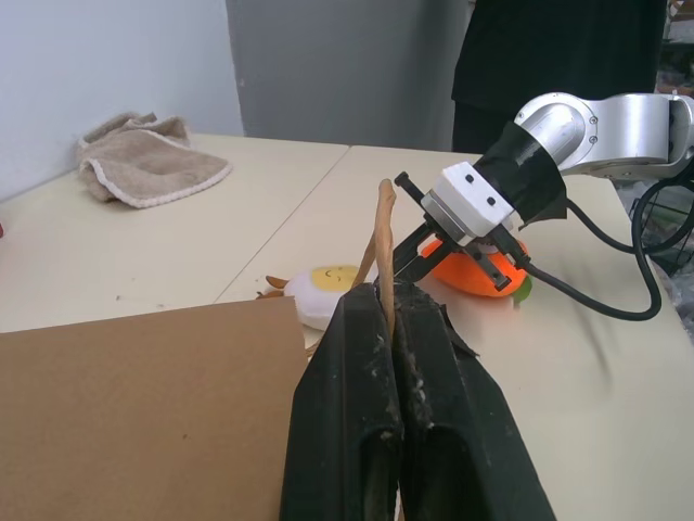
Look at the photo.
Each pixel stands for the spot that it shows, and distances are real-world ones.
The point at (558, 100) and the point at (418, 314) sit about 27.2 cm from each other.
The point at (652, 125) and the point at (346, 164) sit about 41.6 cm from each other.
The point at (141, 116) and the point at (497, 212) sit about 64.6 cm from each other.
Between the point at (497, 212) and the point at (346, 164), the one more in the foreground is the point at (497, 212).
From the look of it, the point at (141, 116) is 69.2 cm from the camera.
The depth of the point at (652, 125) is 27.2 cm.
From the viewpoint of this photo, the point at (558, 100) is 28.1 cm away.
